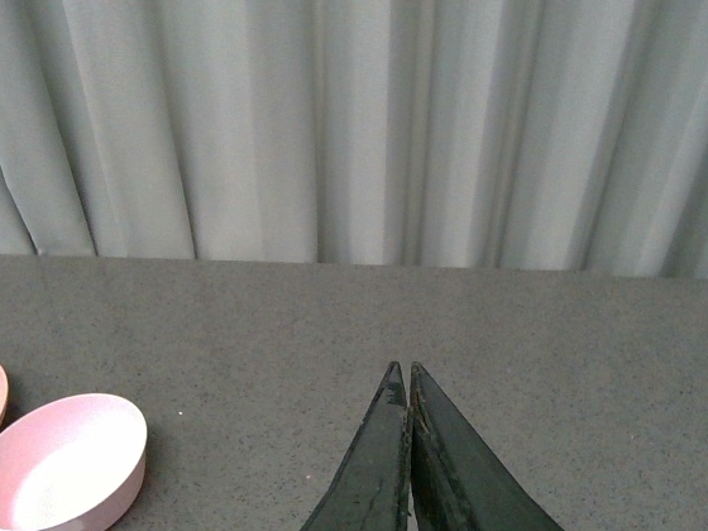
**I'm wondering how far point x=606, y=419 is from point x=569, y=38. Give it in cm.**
Approximately 42.0 cm.

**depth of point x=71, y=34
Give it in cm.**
Approximately 52.8 cm.

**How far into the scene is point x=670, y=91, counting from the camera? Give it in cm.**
Approximately 59.7 cm.

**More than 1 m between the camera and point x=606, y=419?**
Nope.

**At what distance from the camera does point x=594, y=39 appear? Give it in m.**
Approximately 0.562 m.

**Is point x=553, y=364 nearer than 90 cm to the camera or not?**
Yep.

